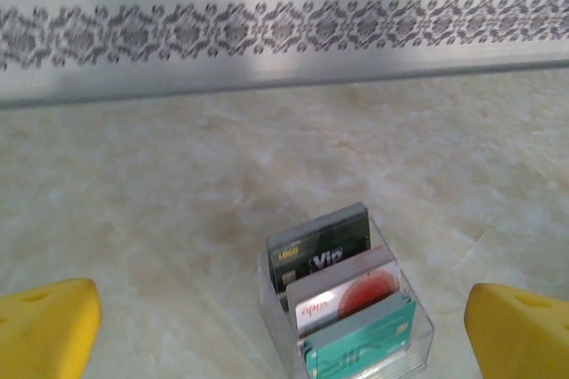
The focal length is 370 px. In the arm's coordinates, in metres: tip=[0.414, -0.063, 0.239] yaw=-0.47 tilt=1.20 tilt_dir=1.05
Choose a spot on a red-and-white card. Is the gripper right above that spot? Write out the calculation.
Red-and-white card: at (347, 298)
Spot straight below the gripper: below the image
Error right in the image ≈ 0.067 m
Error up in the image ≈ 0.071 m
Image right, in the arm's axes = (cos(yaw), sin(yaw)) = (cos(-0.47), sin(-0.47)) = (0.892, -0.453)
Image up, in the arm's axes = (-sin(yaw), cos(yaw)) = (0.453, 0.892)
Move = error right × image right + error up × image up = 0.067 × (0.892, -0.453) + 0.071 × (0.453, 0.892) = (0.092, 0.033) m
Target = tip + move = (0.414, -0.063) + (0.092, 0.033) = (0.506, -0.030) m
Length of the move = √(0.092² + 0.033²) = 0.098 m
Lined up (within 0.02 m)? 0.098 ≥ 0.02, so no
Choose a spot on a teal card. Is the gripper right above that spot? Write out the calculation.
Teal card: at (361, 345)
Spot straight below the gripper: below the image
Error right in the image ≈ 0.081 m
Error up in the image ≈ 0.047 m
Image right, in the arm's axes = (cos(yaw), sin(yaw)) = (cos(-0.47), sin(-0.47)) = (0.892, -0.453)
Image up, in the arm's axes = (-sin(yaw), cos(yaw)) = (0.453, 0.892)
Move = error right × image right + error up × image up = 0.081 × (0.892, -0.453) + 0.047 × (0.453, 0.892) = (0.094, 0.005) m
Target = tip + move = (0.414, -0.063) + (0.094, 0.005) = (0.508, -0.058) m
Length of the move = √(0.094² + 0.005²) = 0.094 m
Lined up (within 0.02 m)? 0.094 ≥ 0.02, so no
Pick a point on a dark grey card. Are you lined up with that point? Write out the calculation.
Dark grey card: at (319, 252)
Spot straight below the gripper: below the image
Error right in the image ≈ 0.047 m
Error up in the image ≈ 0.104 m
Image right, in the arm's axes = (cos(yaw), sin(yaw)) = (cos(-0.47), sin(-0.47)) = (0.892, -0.453)
Image up, in the arm's axes = (-sin(yaw), cos(yaw)) = (0.453, 0.892)
Move = error right × image right + error up × image up = 0.047 × (0.892, -0.453) + 0.104 × (0.453, 0.892) = (0.089, 0.071) m
Target = tip + move = (0.414, -0.063) + (0.089, 0.071) = (0.503, 0.008) m
Length of the move = √(0.089² + 0.071²) = 0.114 m
Lined up (within 0.02 m)? 0.114 ≥ 0.02, so no
